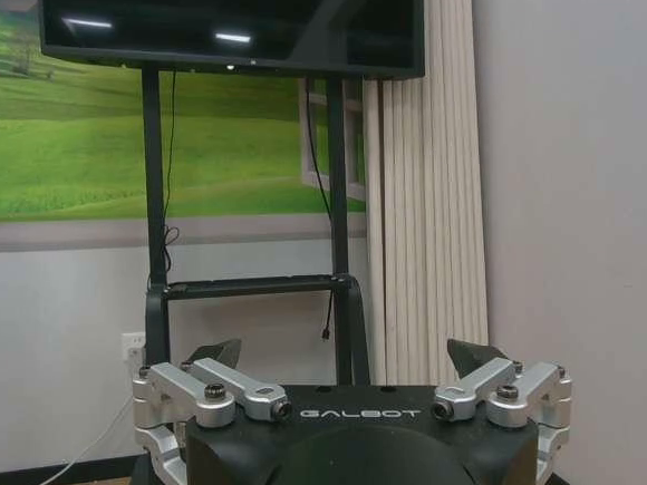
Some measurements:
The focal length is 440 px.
> Can you tell how far the spot at (256, 118) is from the camera?
About 1.34 metres
> Please tell me the depth of the spot at (427, 34) as seen from the camera.
About 1.31 metres
> how far is the spot at (427, 34) from the spot at (347, 265) in real life
About 0.74 metres
> How do the spot at (590, 30) and the spot at (392, 106) compare, which is closer to the camera?
The spot at (590, 30)
